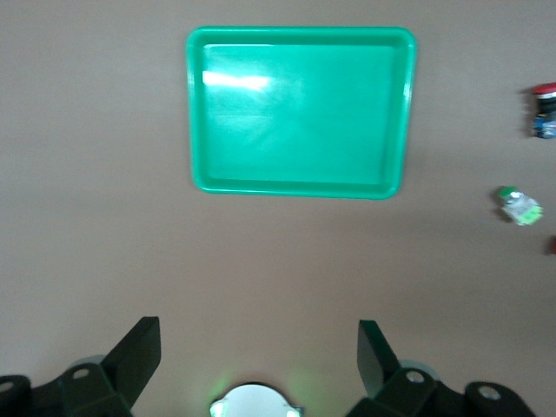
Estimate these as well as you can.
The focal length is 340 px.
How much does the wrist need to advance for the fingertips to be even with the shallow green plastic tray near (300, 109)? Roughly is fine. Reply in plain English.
Measured along the approach axis, the fingertips are short of the shallow green plastic tray by 390 mm.

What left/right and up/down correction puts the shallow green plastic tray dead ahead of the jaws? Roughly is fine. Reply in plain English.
Getting the TCP in line with the shallow green plastic tray takes 40 mm right and 193 mm up.

